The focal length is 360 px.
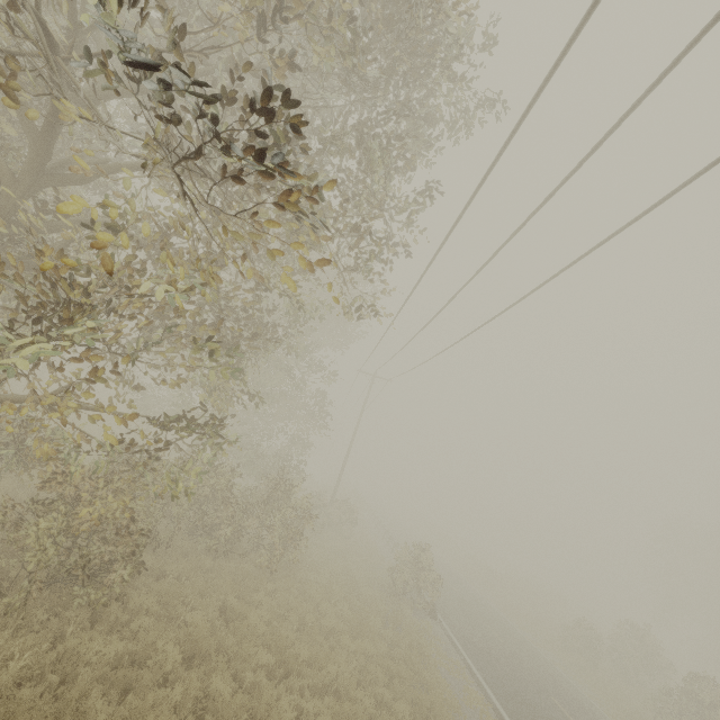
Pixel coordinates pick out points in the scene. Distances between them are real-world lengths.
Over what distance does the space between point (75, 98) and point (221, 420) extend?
5.91 metres

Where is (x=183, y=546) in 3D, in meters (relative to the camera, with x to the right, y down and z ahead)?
(-5.86, 6.20, 11.98)

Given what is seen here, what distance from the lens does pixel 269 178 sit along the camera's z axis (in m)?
2.42

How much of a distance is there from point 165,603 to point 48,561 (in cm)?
334

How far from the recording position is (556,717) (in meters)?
12.8

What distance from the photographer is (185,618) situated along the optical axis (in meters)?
9.05

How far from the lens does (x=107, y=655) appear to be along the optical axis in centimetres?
641

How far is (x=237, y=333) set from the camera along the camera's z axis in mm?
8859

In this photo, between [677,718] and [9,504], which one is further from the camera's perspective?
[677,718]

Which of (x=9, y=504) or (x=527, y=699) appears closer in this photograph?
(x=9, y=504)

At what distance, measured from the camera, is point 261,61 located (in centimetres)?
713

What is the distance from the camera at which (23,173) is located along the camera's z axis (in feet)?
19.3

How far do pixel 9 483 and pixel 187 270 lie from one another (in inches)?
492

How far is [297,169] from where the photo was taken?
12.6 ft

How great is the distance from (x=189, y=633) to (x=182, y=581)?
8.81 feet

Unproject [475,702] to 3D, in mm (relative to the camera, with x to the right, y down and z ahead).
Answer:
(3724, 11062, 11625)

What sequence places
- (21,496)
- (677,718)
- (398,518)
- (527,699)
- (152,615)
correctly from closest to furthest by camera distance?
1. (152,615)
2. (21,496)
3. (527,699)
4. (677,718)
5. (398,518)

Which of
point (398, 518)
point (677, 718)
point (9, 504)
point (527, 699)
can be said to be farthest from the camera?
point (398, 518)

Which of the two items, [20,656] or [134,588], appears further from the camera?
[134,588]

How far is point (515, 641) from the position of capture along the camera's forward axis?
64.2ft
